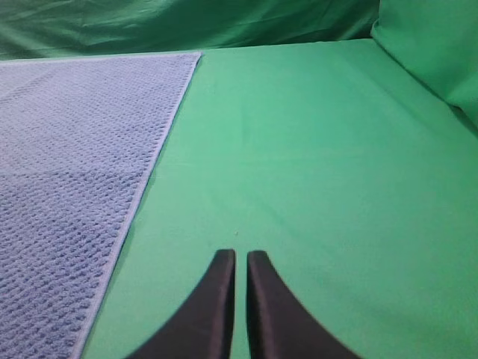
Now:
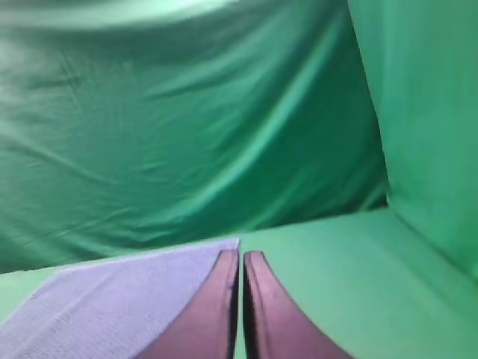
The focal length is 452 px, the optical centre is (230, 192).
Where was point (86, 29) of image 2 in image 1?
out of view
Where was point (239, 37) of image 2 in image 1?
out of view
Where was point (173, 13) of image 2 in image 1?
out of view
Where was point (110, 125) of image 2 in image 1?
out of view
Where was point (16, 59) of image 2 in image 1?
out of view
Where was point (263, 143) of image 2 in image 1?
out of view
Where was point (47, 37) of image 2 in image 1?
out of view
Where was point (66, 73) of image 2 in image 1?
out of view
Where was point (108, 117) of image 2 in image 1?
out of view
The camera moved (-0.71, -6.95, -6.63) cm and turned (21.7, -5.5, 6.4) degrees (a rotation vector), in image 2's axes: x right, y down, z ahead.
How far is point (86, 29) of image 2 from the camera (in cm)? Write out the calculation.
Match in image 1: out of view, so can't triangulate
Depth ≈ 56.1 cm
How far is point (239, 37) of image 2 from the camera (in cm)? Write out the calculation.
Match in image 1: out of view, so can't triangulate
Depth ≈ 57.9 cm
